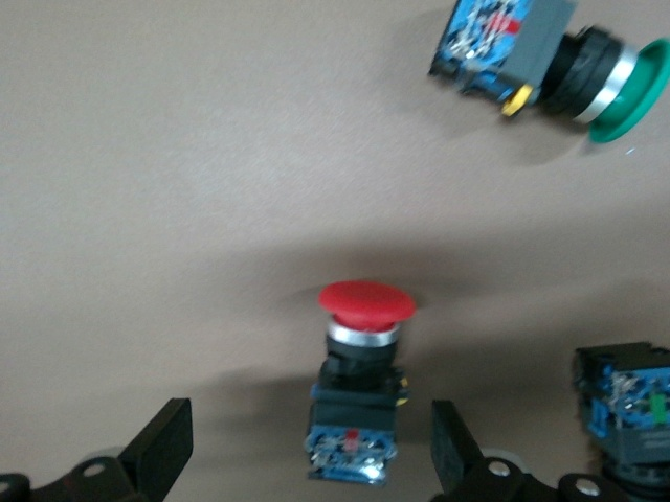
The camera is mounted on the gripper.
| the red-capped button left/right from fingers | Right 0.020 m |
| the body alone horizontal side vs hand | Right |
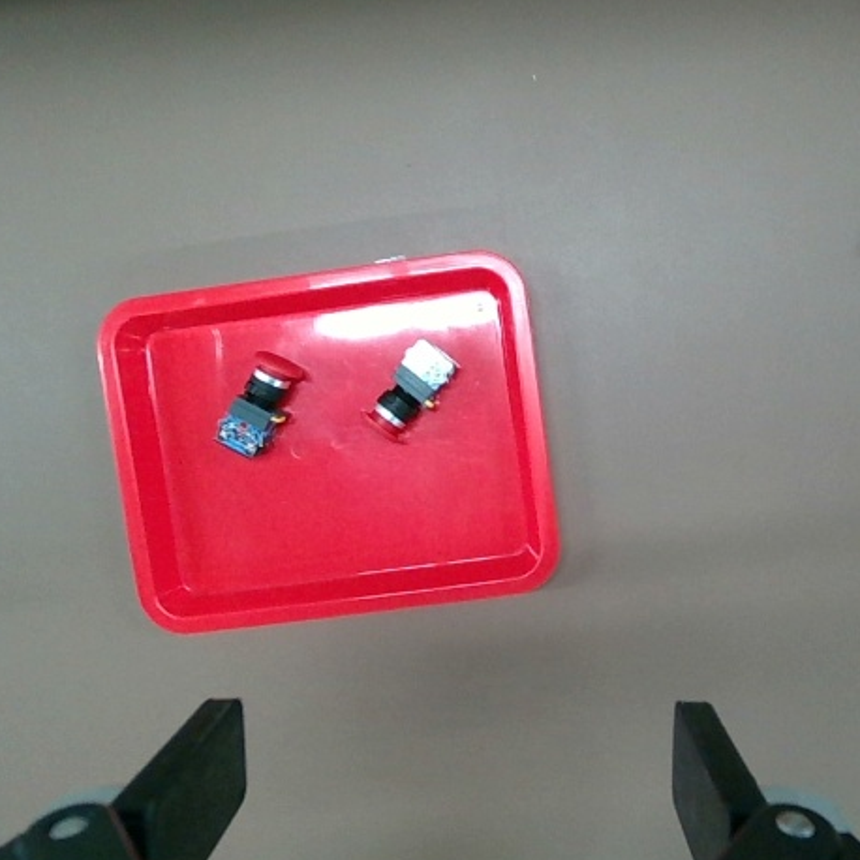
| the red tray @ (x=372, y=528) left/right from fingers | Left 0.098 m |
